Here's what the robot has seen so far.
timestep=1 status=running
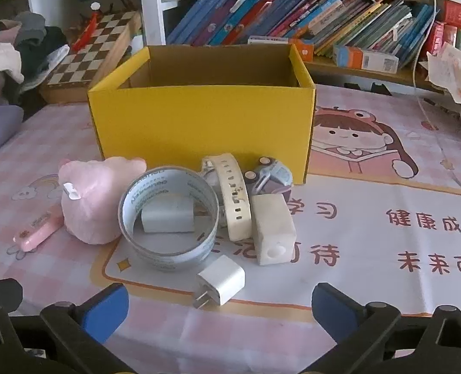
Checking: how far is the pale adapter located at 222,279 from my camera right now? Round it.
approximately 23 cm

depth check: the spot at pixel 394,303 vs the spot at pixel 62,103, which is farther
the spot at pixel 62,103

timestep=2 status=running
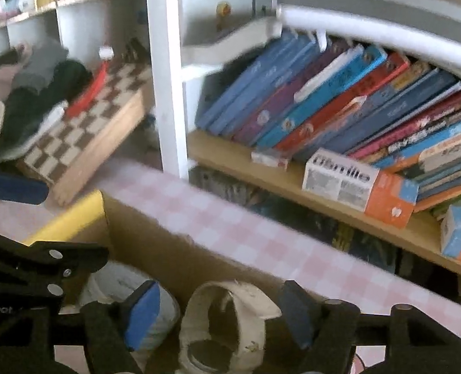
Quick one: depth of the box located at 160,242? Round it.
approximately 24 cm

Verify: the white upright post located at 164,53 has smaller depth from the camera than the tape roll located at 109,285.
no

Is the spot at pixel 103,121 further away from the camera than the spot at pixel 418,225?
yes

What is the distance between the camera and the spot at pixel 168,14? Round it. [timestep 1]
approximately 69 cm

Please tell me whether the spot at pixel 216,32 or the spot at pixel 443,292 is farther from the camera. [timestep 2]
the spot at pixel 216,32

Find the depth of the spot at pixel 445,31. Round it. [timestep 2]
approximately 36 cm

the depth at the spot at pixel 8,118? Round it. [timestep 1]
approximately 47 cm

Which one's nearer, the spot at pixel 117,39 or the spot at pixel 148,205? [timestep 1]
the spot at pixel 148,205

